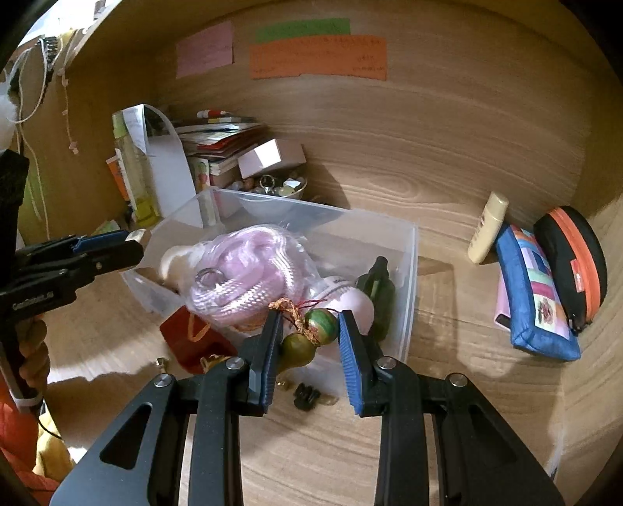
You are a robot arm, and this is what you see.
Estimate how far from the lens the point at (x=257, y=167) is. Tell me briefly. 305 mm or so.
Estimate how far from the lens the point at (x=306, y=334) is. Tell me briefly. 114 mm or so.
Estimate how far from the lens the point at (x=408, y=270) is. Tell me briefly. 184 mm or so.
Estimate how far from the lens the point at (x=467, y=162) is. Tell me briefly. 247 mm or so.
